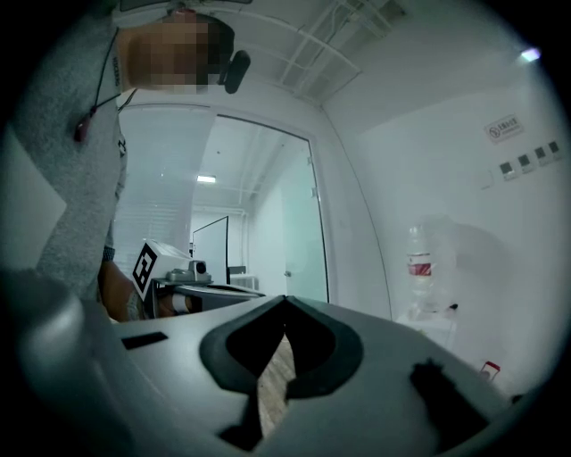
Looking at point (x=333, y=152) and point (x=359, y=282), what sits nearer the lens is point (x=359, y=282).
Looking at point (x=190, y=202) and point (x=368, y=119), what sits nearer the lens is point (x=190, y=202).
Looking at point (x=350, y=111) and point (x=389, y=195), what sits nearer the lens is point (x=389, y=195).
